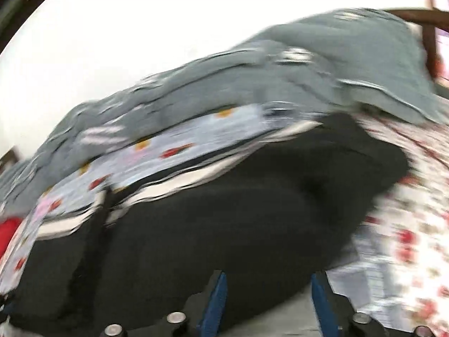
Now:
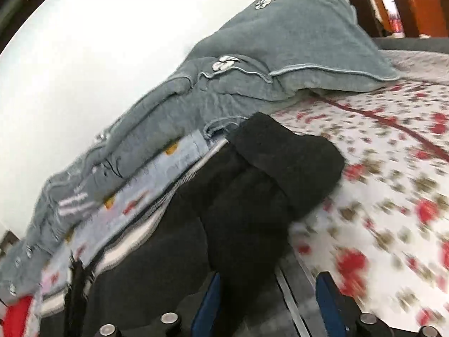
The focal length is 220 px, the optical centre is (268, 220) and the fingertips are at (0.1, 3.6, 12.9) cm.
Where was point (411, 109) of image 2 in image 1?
out of view
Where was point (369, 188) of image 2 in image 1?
[417, 194]
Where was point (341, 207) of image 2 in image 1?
[398, 199]
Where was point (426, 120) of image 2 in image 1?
out of view
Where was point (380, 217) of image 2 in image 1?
[424, 214]
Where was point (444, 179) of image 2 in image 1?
out of view
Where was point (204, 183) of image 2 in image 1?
[294, 148]
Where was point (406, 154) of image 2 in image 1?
[442, 180]
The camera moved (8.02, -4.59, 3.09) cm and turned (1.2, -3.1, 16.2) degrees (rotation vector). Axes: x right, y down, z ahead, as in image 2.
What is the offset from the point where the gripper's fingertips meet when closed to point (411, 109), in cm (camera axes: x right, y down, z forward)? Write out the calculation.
Match in image 1: out of view, so can't triangulate
Depth: about 20.4 cm
Right of the camera: about 17.9 cm
Down from the camera: about -13.8 cm
Offset = (right, down, depth) - fingertips = (17.9, -13.8, 20.4) - (0.1, 3.6, 12.9) = (17.8, -17.4, 7.5) cm
Would the fingertips close on that exact spot? no
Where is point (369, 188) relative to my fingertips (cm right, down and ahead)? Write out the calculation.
Match in image 1: (417, 194)
Lens distortion: too large to triangulate
Depth: about 16.3 cm
Right of the camera: about 8.2 cm
Down from the camera: about -2.6 cm
Offset = (right, down, depth) - fingertips = (8.2, -2.6, 16.3) - (0.1, 3.6, 12.9) = (8.1, -6.2, 3.4) cm
Would the fingertips close on that exact spot? no
